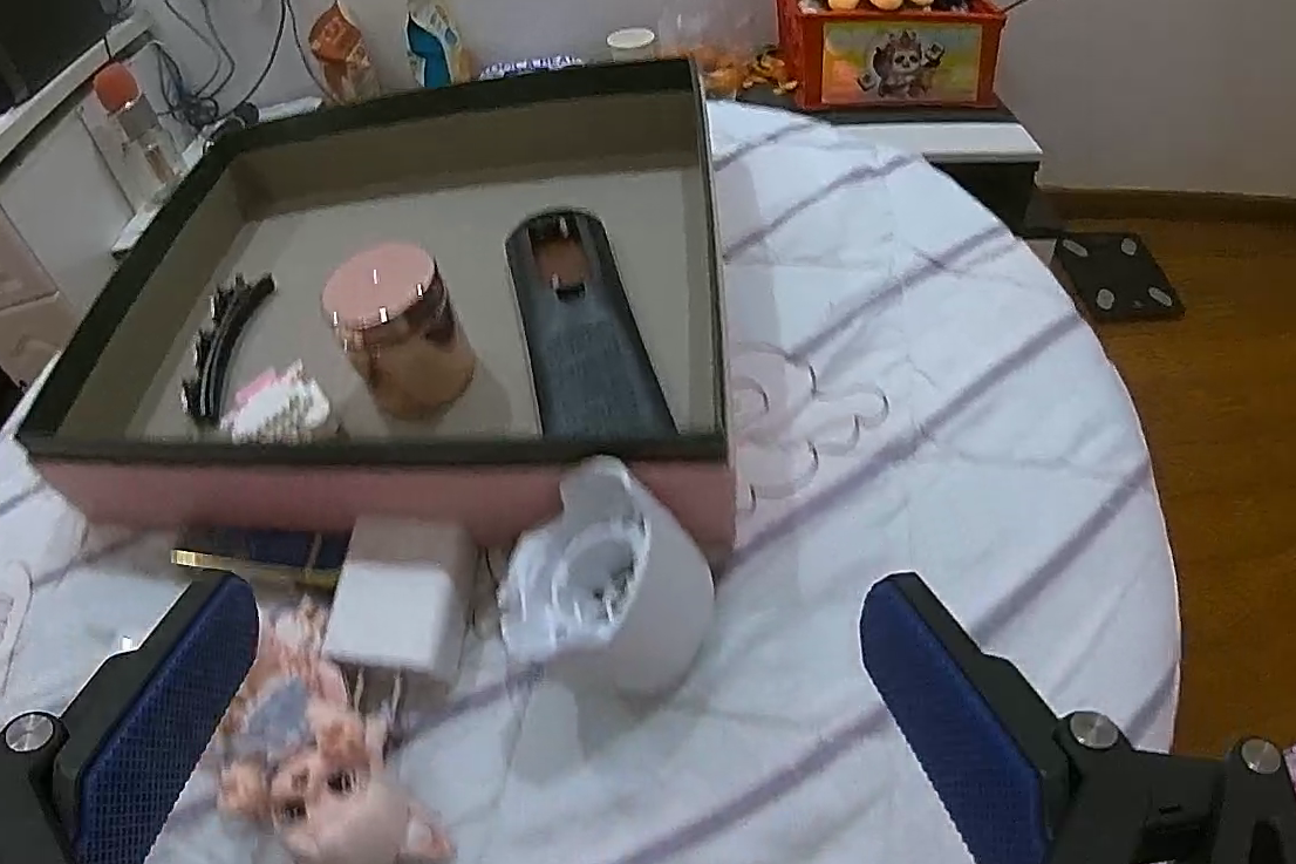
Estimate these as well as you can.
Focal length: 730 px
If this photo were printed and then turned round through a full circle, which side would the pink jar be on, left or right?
Left.

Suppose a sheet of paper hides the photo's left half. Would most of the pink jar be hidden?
Yes.

